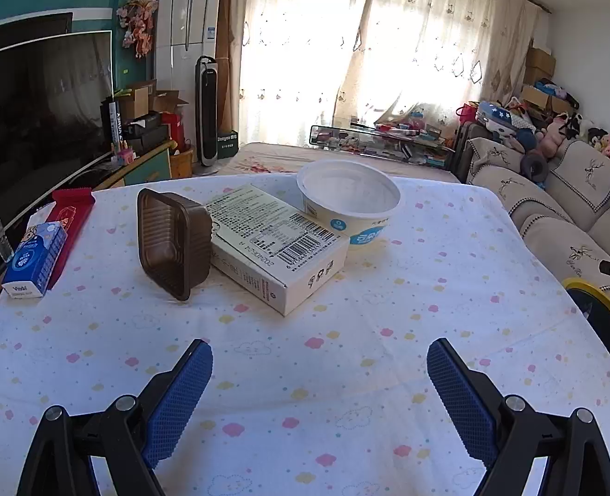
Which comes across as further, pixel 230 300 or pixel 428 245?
pixel 428 245

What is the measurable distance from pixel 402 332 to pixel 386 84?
2.69 meters

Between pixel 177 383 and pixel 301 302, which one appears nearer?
pixel 177 383

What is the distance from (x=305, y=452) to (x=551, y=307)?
0.874 ft

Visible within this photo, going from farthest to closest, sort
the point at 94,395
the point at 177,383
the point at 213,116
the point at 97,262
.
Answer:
the point at 213,116, the point at 97,262, the point at 94,395, the point at 177,383

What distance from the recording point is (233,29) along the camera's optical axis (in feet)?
6.58

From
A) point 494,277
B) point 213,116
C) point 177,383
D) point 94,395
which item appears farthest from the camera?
point 213,116

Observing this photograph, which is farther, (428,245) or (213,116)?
(213,116)

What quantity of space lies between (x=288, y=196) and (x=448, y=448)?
0.25 meters

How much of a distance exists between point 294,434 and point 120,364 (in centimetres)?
11.2

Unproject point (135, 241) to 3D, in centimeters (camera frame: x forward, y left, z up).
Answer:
(23.0, 15.6, 0.9)

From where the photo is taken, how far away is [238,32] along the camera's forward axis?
6.640 feet

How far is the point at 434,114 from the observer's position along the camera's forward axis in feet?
7.62

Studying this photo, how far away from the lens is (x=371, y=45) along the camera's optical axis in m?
2.05

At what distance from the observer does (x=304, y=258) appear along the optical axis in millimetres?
186

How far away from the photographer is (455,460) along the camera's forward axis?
4.14 inches

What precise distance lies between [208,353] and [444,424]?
5.15 inches

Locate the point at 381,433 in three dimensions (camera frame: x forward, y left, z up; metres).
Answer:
(0.122, -0.039, -0.095)

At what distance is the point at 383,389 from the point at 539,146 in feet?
8.13

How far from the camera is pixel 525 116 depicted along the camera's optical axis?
1.82 metres

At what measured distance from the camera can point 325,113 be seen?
247.4 cm

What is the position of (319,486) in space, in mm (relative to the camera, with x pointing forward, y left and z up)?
(98, -6, -110)

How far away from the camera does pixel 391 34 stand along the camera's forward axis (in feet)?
6.38
